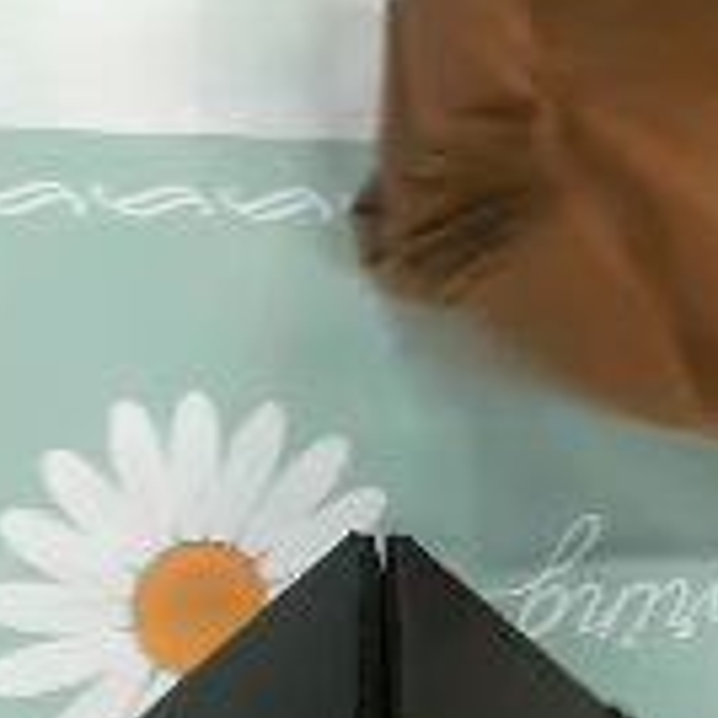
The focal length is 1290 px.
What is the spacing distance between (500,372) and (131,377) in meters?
0.108

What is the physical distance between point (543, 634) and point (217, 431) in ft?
0.383

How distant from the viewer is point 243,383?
36.7 cm

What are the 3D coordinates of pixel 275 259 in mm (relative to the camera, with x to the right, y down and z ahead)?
(-24, -28, 370)

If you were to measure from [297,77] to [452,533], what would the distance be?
0.140 metres

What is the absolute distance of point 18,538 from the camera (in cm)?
35.1

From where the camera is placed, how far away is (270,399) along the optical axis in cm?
36.8

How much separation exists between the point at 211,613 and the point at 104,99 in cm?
14.7

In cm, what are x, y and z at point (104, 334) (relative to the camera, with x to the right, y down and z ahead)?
(-7.0, -0.7, 35.8)

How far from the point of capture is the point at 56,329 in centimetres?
35.5

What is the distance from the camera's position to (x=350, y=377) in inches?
14.71

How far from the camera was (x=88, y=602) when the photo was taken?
35.5cm

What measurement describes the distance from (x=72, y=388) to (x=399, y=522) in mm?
101

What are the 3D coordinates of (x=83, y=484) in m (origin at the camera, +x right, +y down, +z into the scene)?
(-0.076, 0.035, 0.356)

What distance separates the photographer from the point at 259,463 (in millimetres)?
367

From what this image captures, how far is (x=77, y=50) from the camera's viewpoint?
14.11 inches

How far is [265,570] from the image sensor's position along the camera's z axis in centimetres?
36.7

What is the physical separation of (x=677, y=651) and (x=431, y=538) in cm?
8.9
